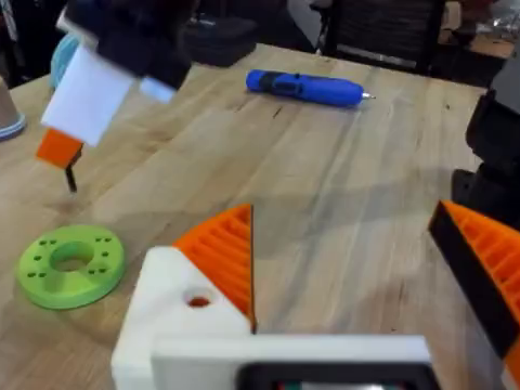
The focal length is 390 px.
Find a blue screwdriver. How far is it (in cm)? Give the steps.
Location: (340, 92)
Edges: (247, 78), (374, 98)
Size in the image = √((374 − 247)² + (98 − 78)²) = 129 px
Real size ≈ 24.0 cm
Distance from the camera = focal length × real size ÷ size in the image = 390 × 24.0 ÷ 129 = 72.6 cm
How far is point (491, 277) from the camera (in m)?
0.127
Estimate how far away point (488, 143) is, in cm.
38.0
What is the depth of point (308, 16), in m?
1.951
